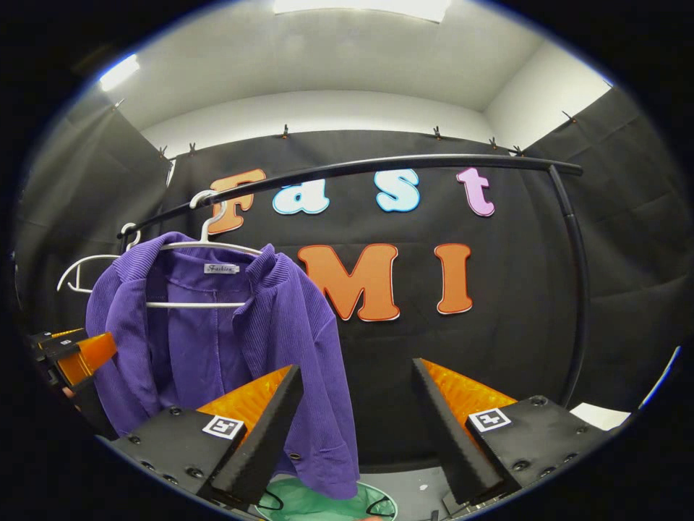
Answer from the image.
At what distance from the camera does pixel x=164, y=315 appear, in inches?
The camera sees pixel x=164, y=315 at a depth of 10.4 inches.
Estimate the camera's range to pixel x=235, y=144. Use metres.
In camera coordinates, pixel x=235, y=144 has a depth of 1.050 metres.
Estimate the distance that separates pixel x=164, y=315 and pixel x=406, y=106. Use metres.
Going straight from pixel x=164, y=315 to pixel x=406, y=106 covers 2.539 metres.
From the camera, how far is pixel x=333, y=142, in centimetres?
From the lens, pixel x=333, y=142 is about 106.0 centimetres away.
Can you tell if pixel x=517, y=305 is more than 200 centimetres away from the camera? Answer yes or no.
no
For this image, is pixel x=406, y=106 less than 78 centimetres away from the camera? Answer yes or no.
no
